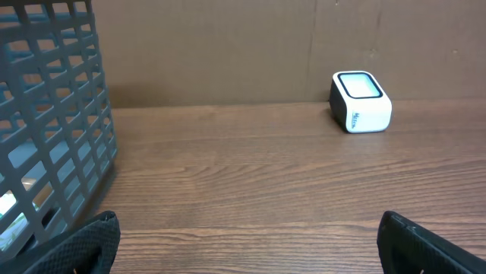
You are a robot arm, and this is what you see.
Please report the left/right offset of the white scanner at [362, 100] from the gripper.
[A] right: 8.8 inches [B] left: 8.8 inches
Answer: A
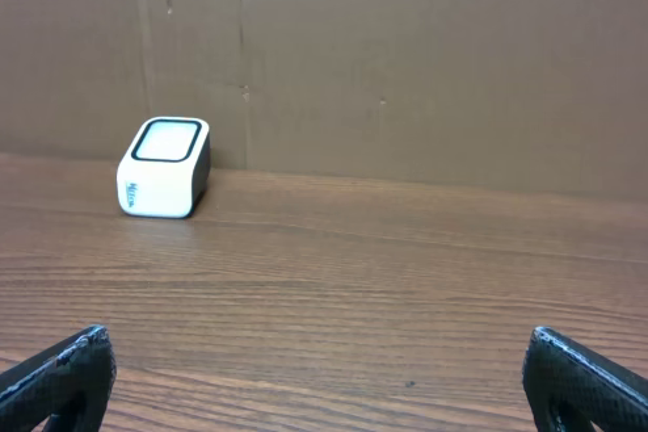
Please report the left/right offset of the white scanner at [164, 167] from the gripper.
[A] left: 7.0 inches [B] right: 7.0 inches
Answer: A
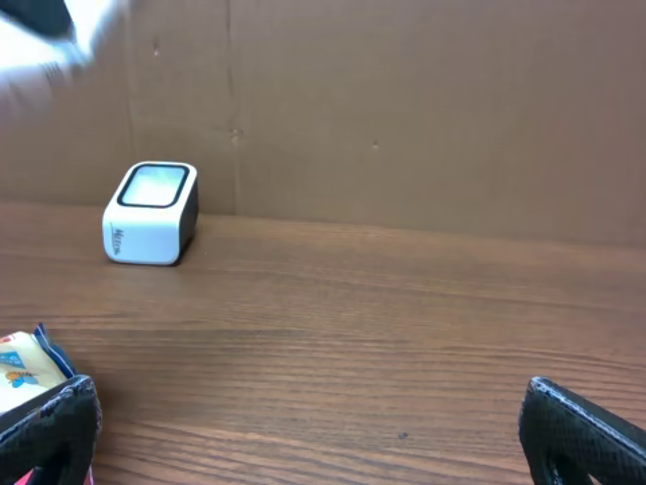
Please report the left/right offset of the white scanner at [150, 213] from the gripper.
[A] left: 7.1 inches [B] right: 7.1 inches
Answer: A
